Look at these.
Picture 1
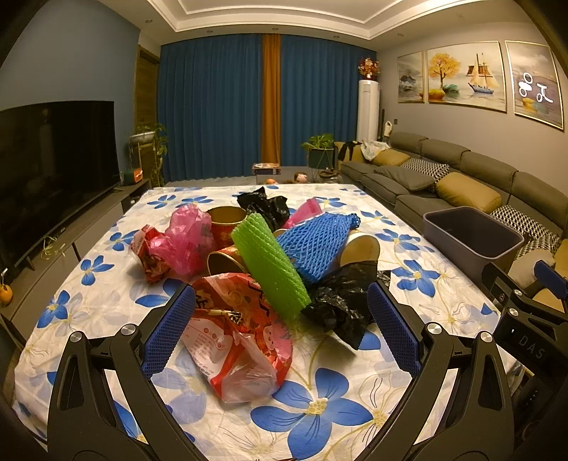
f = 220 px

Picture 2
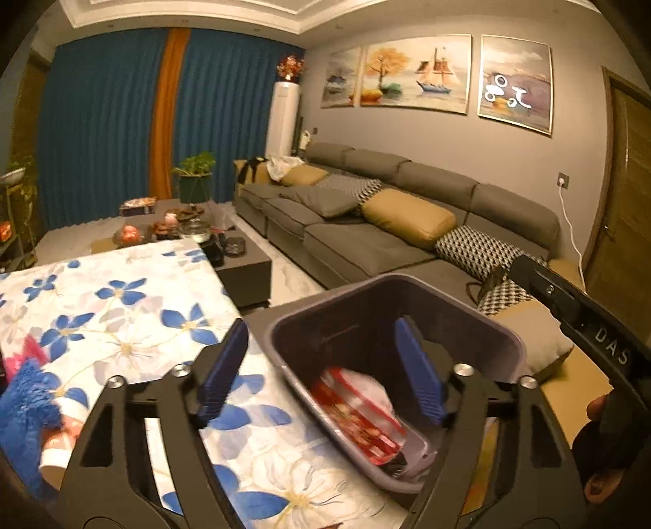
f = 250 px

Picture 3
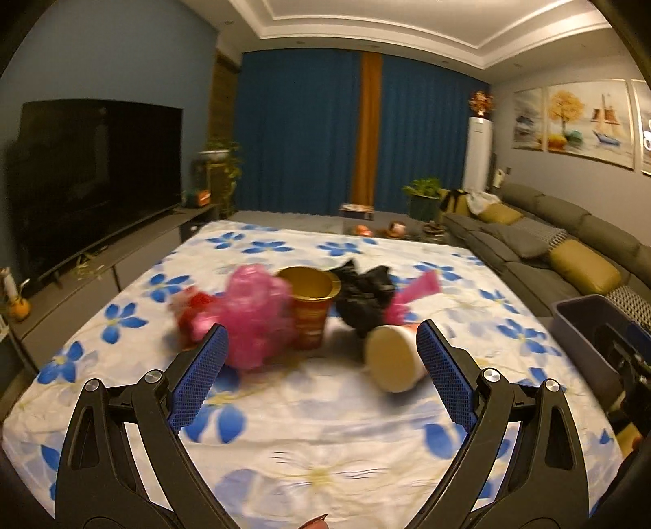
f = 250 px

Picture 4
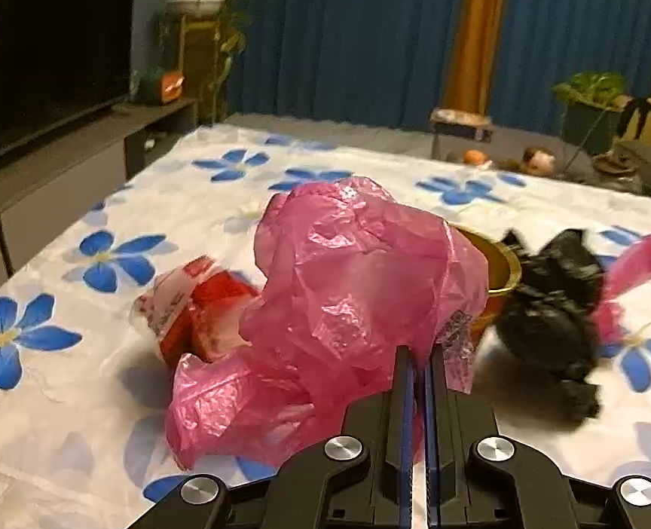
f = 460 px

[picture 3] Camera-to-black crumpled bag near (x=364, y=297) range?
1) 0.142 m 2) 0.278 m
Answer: 2)
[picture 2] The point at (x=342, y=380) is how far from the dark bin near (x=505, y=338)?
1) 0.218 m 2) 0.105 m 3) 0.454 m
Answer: 1)
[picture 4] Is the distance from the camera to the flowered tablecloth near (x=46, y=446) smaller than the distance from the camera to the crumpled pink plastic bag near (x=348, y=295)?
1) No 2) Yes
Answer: 1)
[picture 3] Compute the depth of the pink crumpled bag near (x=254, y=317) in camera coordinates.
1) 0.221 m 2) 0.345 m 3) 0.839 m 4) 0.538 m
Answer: 1)
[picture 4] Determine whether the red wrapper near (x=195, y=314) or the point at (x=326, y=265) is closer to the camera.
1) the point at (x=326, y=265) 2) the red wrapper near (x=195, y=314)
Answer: 1)
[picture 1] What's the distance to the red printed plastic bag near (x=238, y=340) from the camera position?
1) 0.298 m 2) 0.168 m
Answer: 2)
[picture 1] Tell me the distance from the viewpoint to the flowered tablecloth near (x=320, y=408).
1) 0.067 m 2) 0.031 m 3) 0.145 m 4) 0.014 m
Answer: 3)
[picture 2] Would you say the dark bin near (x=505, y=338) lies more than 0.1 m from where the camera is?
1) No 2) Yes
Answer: 2)
